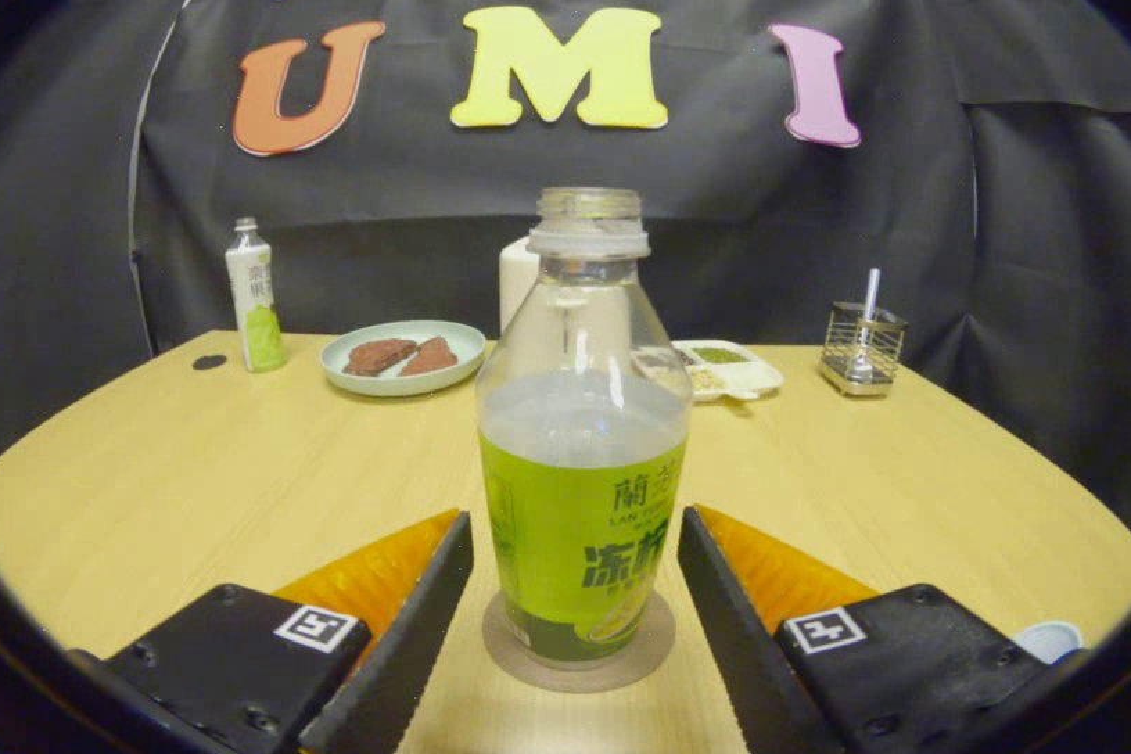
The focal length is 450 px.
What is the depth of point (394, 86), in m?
0.572
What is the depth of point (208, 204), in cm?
57.1
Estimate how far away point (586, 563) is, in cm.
11.8
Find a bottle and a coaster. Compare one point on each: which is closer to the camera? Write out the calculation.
Bottle: at (586, 392), depth ≈ 11.1 cm
Coaster: at (610, 674), depth ≈ 14.8 cm
Compare the depths: 11.1 < 14.8
Closer to the camera: bottle
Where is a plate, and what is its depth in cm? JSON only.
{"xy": [383, 386], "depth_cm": 41.2}
